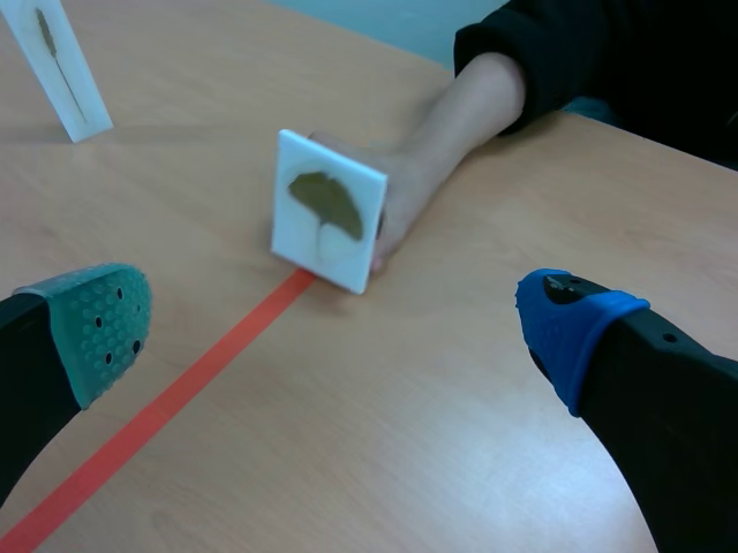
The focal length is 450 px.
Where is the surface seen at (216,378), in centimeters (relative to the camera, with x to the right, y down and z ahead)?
(-11.6, 7.5, 32.6)

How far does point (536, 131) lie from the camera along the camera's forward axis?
0.544 meters

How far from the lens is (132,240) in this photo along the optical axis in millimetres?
405

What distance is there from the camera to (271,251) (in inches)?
15.91

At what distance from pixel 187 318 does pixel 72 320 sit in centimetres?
27.9

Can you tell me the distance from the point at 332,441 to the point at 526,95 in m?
0.396

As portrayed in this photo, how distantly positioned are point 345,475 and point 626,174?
0.440 meters

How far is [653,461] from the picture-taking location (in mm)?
76

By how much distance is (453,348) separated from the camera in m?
0.352

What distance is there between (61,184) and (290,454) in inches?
14.38

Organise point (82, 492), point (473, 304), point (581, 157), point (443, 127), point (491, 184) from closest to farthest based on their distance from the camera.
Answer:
point (82, 492) < point (473, 304) < point (443, 127) < point (491, 184) < point (581, 157)

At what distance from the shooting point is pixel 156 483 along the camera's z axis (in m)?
0.279

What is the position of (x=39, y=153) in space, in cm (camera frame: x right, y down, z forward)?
(-36.1, -13.0, 47.7)

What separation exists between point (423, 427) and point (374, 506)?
0.061 m

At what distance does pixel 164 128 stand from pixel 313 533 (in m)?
0.456

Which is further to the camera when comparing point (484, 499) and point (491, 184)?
point (491, 184)

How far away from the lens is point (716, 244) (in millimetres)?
439

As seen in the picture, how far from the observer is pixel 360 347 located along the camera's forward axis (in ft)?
1.143

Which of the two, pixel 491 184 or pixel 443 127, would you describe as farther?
pixel 491 184

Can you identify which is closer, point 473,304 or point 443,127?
point 473,304

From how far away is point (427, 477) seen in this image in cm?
29.1

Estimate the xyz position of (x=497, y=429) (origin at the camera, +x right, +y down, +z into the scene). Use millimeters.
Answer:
(85, 108, 313)

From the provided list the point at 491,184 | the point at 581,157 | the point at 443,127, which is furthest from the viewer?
the point at 581,157
